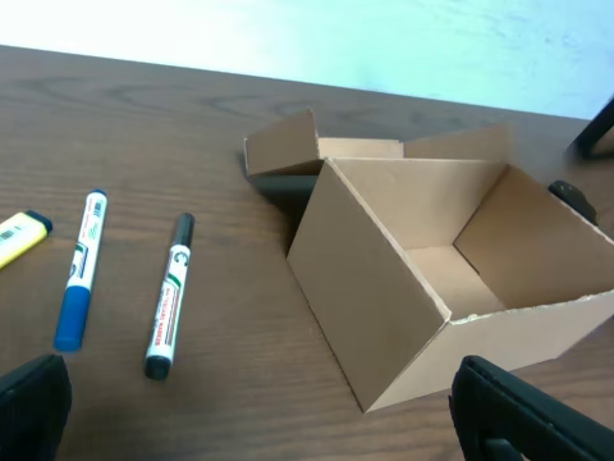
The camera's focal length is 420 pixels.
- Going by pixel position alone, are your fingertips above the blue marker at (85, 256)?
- No.
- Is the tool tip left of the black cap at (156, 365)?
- No.
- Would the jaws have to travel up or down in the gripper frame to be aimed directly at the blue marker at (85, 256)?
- Down.
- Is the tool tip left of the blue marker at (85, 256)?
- No.
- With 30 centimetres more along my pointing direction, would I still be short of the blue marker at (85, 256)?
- No.
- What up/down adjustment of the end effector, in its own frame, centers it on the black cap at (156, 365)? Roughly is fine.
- Down 10 centimetres.
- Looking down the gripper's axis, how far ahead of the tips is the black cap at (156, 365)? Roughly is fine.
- Around 11 centimetres.
